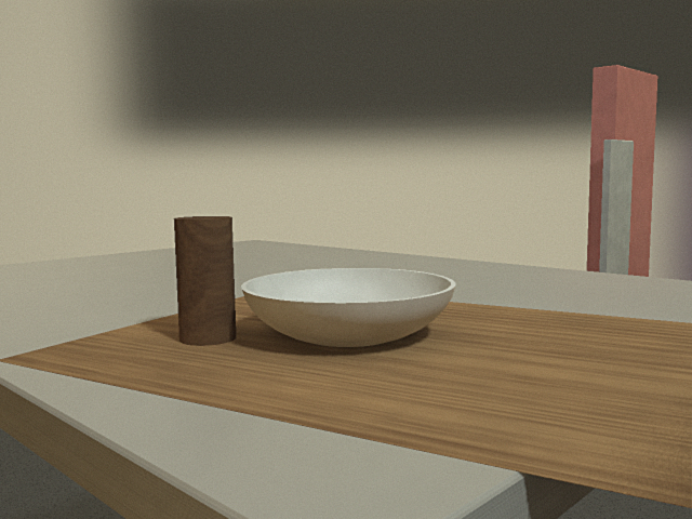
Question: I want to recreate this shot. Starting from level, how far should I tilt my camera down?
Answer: Approximately 7 deg.

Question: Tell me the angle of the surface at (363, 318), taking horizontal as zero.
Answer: Approximately 62 deg.

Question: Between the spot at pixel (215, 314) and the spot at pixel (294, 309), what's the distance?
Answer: Approximately 7 cm.

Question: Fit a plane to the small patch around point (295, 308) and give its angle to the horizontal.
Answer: Approximately 73 deg.

